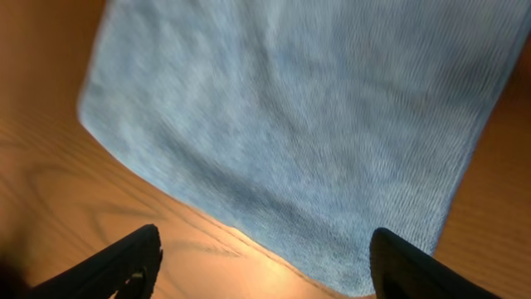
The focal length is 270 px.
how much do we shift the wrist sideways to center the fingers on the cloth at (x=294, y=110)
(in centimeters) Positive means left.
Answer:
-2.1
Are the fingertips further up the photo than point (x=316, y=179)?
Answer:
no
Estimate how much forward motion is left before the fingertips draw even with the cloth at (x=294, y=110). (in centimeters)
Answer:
11.4
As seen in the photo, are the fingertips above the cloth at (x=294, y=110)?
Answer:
no
